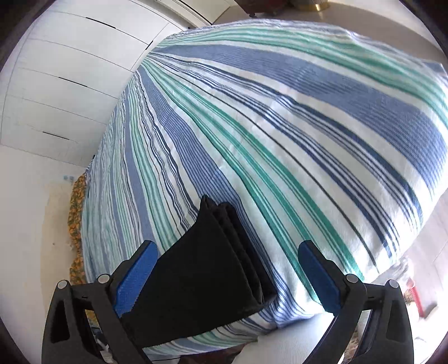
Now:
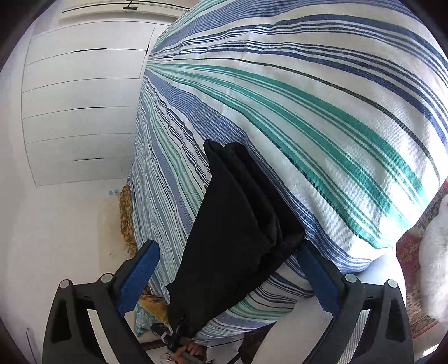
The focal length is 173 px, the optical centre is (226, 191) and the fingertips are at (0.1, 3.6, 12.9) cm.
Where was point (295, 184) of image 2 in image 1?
[279, 262]
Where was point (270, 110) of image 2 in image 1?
[270, 191]
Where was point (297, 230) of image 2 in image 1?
[272, 292]
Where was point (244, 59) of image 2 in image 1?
[259, 125]
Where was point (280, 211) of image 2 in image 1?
[262, 277]
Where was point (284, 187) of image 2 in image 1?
[269, 261]
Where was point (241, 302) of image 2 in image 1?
[206, 333]
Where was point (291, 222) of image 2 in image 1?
[269, 287]
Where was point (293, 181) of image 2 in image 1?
[278, 259]
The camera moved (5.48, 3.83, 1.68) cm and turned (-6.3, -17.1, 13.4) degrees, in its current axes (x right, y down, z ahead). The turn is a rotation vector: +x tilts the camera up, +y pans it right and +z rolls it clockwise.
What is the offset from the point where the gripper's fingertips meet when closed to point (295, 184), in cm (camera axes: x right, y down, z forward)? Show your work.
Match in image 1: (279, 262)
Lens distortion: small
With the camera's turn undone = (279, 262) rotated by (6.3, 17.1, -13.4) degrees = (355, 228)
Shift in x = 355 − 295 = 60 px
Pixels from centre = 355 − 226 = 129 px
Depth = (focal length × move right − pixels from centre × move ahead) / shift = (173 × 5.48 − 129 × 1.68) / 60 = (948.04 − 216.72) / 60 = 731.32 / 60 = 12.2 cm
Right of the camera ≈ 5.1 cm
Down from the camera ≈ -0.6 cm
Offset = (right, down, depth) − fingertips = (5.1, -0.6, 12.2) − (0.1, 3.6, 12.9) = (5.0, -4.2, -0.7) cm
If I closed now, would that point be between the fingertips? no
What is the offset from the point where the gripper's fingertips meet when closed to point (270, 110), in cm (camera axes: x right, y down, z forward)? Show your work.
Match in image 1: (270, 191)
Lens distortion: significant, but it mostly cancels in the depth
With the camera's turn undone = (270, 191) rotated by (6.3, 17.1, -13.4) degrees = (328, 152)
Shift in x = 328 − 270 = 58 px
Pixels from centre = 328 − 226 = 102 px
Depth = (focal length × move right − pixels from centre × move ahead) / shift = (173 × 5.48 − 102 × 1.68) / 58 = (948.04 − 171.36) / 58 = 776.68 / 58 = 13.4 cm
Right of the camera ≈ 3.8 cm
Down from the camera ≈ -7.0 cm
Offset = (right, down, depth) − fingertips = (3.8, -7.0, 13.4) − (0.1, 3.6, 12.9) = (3.7, -10.6, 0.5) cm
If I closed now, would that point be between the fingertips? no
